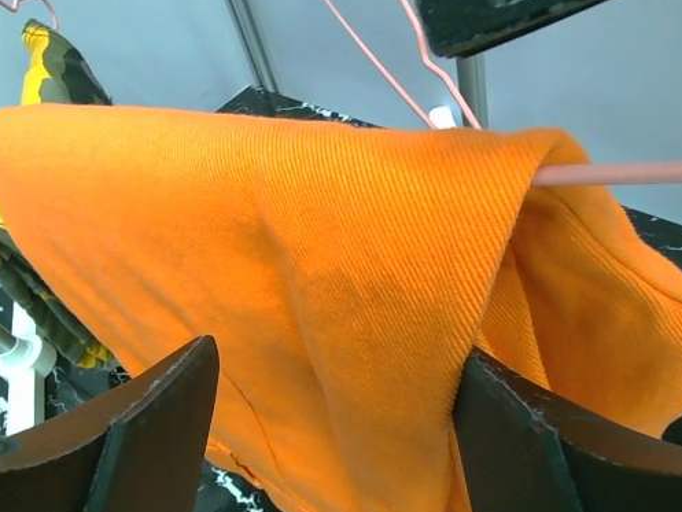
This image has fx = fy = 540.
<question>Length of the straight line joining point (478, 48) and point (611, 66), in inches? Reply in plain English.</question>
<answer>In the real scene, point (478, 48) and point (611, 66) are separated by 20.0 inches, point to point.</answer>
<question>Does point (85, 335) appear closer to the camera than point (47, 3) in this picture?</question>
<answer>Yes</answer>
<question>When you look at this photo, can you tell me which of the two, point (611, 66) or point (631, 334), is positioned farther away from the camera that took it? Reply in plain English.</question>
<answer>Checking point (611, 66) against point (631, 334), the farther from the camera turns out to be point (611, 66).</answer>
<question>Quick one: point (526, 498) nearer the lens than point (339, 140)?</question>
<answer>Yes</answer>
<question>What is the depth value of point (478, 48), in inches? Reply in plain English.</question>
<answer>In this image, the depth of point (478, 48) is roughly 3.6 inches.</answer>
